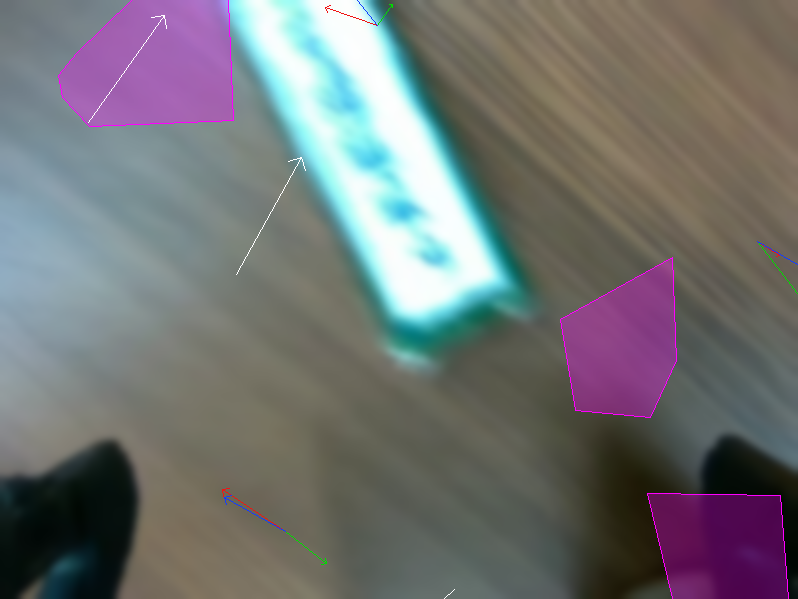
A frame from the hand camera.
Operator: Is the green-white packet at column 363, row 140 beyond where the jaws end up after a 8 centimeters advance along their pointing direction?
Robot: Nope.
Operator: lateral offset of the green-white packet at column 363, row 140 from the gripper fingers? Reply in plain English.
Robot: For the fingers to line up with the green-white packet at column 363, row 140, the hand should shift 1.1 centimeters left.
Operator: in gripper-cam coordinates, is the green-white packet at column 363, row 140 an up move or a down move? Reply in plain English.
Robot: For the jaws to point directly at the green-white packet at column 363, row 140, the camera frame direction is up.
